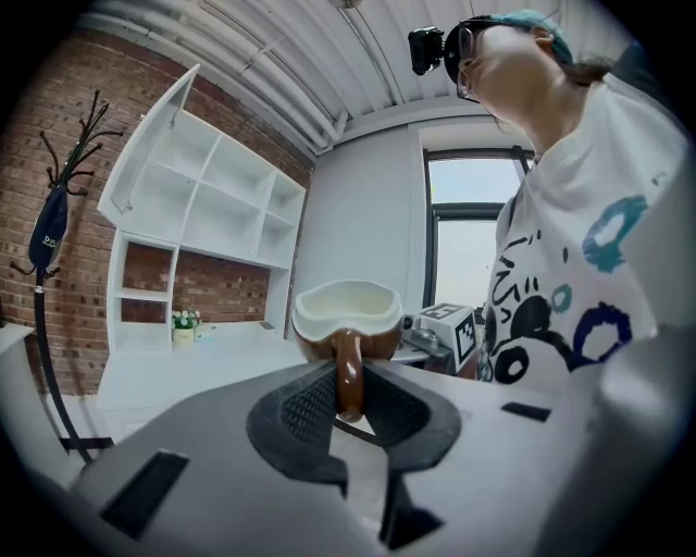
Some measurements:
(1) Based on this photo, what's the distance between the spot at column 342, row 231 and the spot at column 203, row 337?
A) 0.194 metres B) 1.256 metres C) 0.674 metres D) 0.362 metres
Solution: B
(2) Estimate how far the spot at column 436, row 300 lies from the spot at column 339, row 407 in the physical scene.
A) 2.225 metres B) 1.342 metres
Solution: B
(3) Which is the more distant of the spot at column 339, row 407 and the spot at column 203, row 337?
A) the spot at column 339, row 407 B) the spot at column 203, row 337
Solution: B
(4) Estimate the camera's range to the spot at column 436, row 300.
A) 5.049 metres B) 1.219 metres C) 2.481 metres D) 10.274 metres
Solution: B
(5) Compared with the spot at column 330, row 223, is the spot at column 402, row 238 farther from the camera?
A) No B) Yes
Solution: A
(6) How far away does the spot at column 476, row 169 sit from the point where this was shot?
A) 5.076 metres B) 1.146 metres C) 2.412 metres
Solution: B
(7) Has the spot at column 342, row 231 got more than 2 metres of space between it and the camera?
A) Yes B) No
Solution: B
